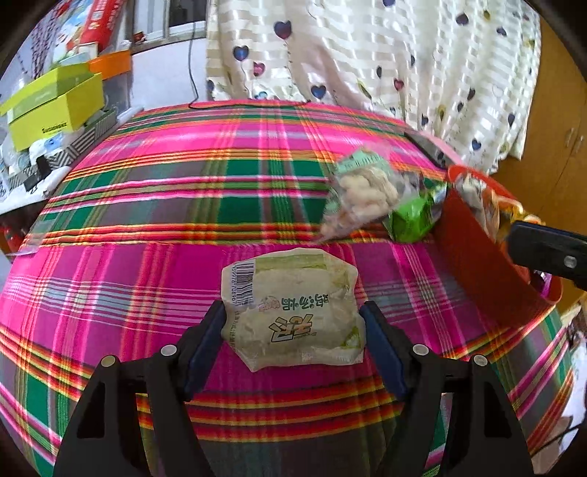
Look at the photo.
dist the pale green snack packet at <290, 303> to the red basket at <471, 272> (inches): 7
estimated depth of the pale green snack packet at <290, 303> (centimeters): 10
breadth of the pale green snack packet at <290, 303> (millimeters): 66
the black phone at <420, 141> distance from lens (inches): 16
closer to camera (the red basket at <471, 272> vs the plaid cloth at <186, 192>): red basket
